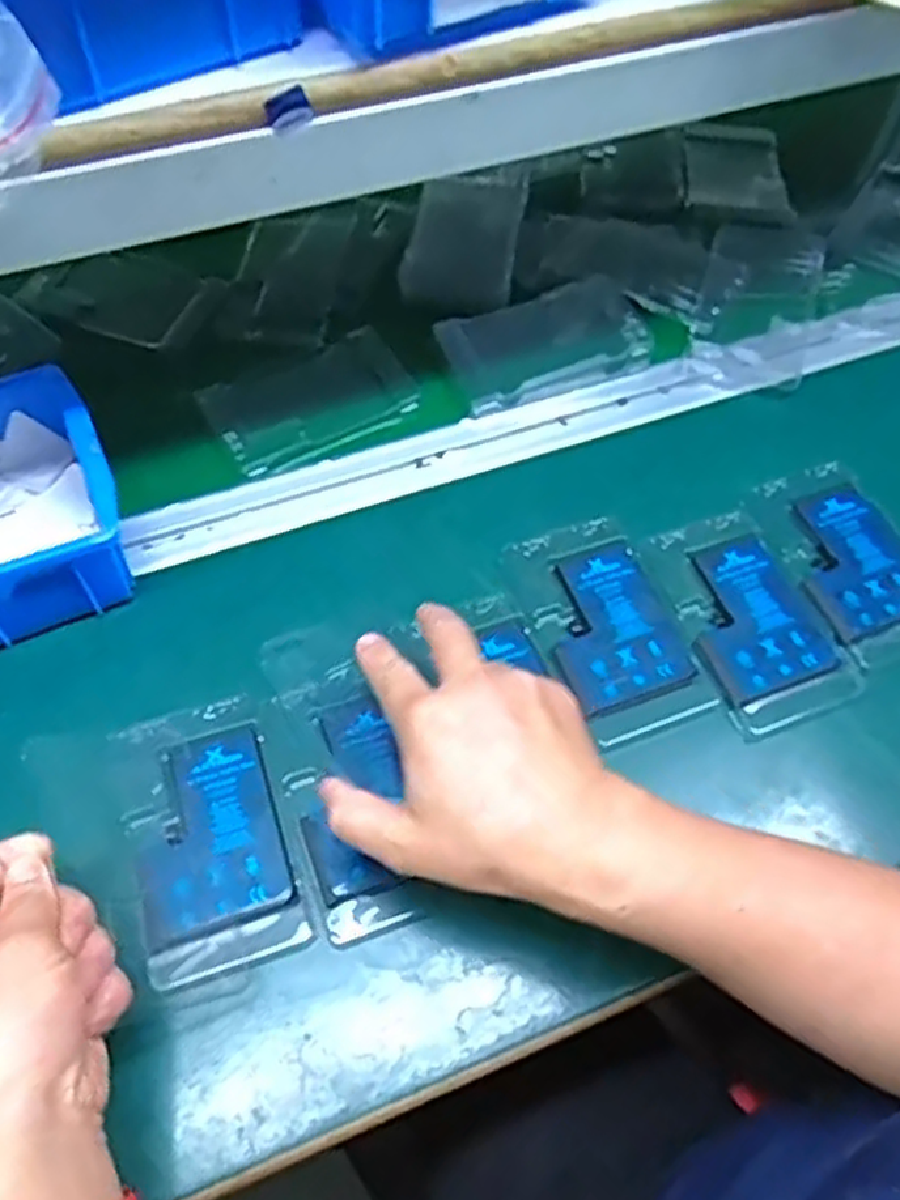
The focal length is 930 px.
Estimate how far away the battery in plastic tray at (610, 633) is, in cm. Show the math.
Edge pixels: (554, 530), (660, 730)
True size ≈ 12.3 cm
Size in the image = √((660 − 554)² + (730 − 530)²) = 226 px
Distance = focal length × true size ÷ size in the image = 930 × 12.3 ÷ 226 = 50.6 cm
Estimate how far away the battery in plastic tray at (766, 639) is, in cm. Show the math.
Edge pixels: (696, 523), (810, 718)
True size ≈ 12.5 cm
Size in the image = √((810 − 696)² + (718 − 523)²) = 226 px
Distance = focal length × true size ÷ size in the image = 930 × 12.5 ÷ 226 = 51.4 cm
